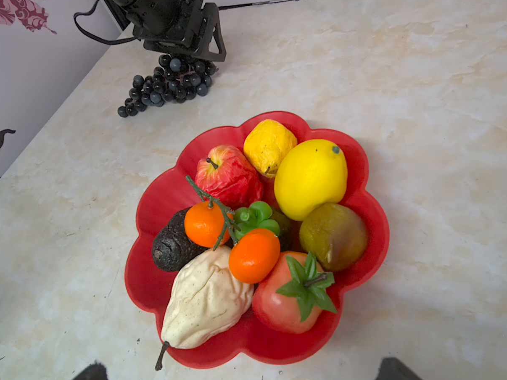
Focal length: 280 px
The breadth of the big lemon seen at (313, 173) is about 6.9cm.
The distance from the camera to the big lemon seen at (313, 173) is 23.7cm.
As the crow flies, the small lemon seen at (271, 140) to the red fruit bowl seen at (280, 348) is 18.2cm.
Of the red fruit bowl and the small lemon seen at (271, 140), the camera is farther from the small lemon.
